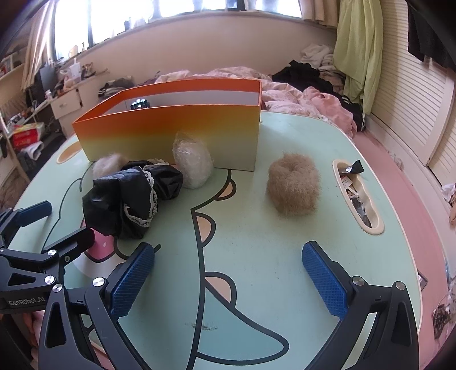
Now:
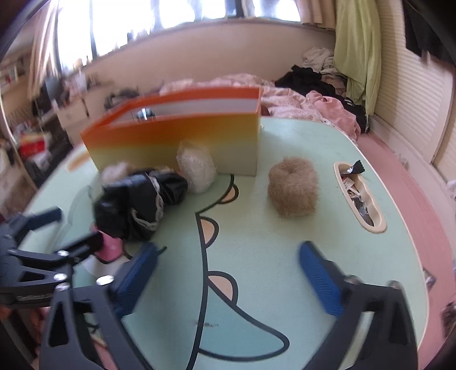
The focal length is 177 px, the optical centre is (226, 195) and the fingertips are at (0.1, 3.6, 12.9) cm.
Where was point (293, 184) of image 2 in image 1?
[295, 183]
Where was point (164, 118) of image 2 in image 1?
[160, 109]
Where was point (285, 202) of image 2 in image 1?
[285, 200]
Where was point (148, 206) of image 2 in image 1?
[142, 202]
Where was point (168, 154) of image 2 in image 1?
[163, 146]
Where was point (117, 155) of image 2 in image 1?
[109, 146]
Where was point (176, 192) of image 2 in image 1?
[170, 187]
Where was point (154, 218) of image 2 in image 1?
[148, 214]
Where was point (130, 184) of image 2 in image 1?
[122, 177]
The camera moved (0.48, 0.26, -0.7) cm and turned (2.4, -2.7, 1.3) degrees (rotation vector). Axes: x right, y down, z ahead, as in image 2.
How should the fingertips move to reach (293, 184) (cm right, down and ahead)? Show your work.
Same point in image 1: (295, 183)
Lens distortion: too large to triangulate
Estimated depth ≈ 12.7 cm
Right of the camera ≈ 5.1 cm
Down from the camera ≈ -0.8 cm
From the fingertips = (right, down, depth) - fingertips = (5.1, -0.8, 12.7) - (0.1, 3.6, 12.9) = (5.0, -4.4, -0.2) cm
Between the fingers? no
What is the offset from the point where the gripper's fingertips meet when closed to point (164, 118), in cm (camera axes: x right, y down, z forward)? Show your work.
Same point in image 1: (160, 109)
Lens distortion: too large to triangulate
Estimated depth ≈ 14.5 cm
Right of the camera ≈ -5.7 cm
Down from the camera ≈ -7.1 cm
From the fingertips = (right, down, depth) - fingertips = (-5.7, -7.1, 14.5) - (0.1, 3.6, 12.9) = (-5.8, -10.7, 1.6) cm
Between the fingers? no
